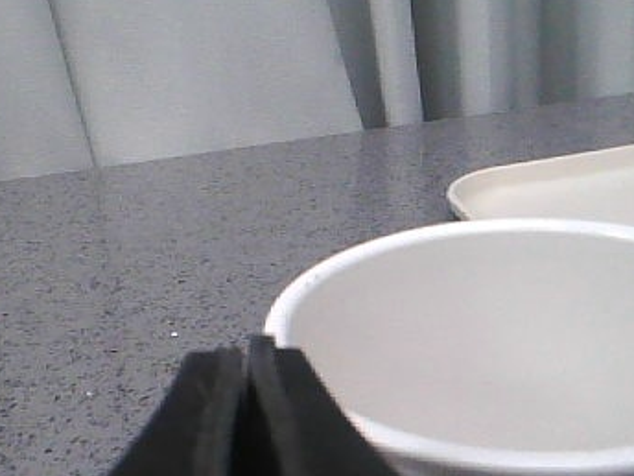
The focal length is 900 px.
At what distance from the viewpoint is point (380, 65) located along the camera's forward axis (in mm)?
616

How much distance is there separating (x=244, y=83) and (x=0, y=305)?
0.830ft

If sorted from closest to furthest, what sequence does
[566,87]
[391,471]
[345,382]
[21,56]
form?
[391,471] → [345,382] → [21,56] → [566,87]

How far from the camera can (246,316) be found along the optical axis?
374mm

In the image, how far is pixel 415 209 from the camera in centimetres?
47.2

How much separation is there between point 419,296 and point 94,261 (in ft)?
0.918

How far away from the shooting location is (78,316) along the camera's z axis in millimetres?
391

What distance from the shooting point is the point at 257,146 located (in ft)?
2.025

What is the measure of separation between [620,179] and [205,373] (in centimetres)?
40.5

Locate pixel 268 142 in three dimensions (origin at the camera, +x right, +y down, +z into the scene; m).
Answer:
(-0.034, -0.066, 0.622)

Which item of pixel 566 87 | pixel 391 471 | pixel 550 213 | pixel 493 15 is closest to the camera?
pixel 391 471

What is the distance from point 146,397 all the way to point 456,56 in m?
0.393

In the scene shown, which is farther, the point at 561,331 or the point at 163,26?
the point at 163,26

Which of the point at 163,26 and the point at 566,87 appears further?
the point at 566,87

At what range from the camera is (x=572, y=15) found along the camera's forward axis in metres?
0.648

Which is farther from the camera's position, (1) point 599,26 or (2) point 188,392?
(1) point 599,26

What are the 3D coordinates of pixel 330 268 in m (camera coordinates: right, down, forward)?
(0.003, 0.007, 0.197)

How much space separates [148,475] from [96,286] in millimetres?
346

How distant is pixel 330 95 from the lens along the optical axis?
24.23 inches

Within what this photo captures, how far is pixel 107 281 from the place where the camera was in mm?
425

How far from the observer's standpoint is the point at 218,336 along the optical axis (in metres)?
0.361

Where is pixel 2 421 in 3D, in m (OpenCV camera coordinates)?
(-0.111, 0.065, 0.315)

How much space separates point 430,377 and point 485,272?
0.027m
